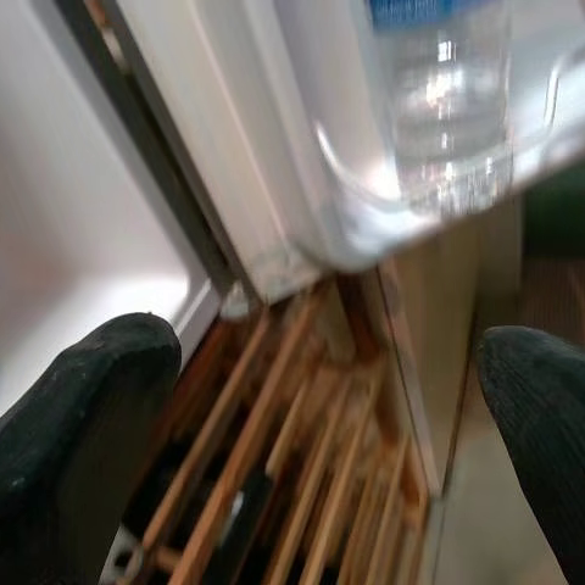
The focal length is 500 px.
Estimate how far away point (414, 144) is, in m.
0.250
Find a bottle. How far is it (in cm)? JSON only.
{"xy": [441, 48], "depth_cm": 21.5}
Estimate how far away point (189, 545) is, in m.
0.264
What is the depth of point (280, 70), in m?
0.213
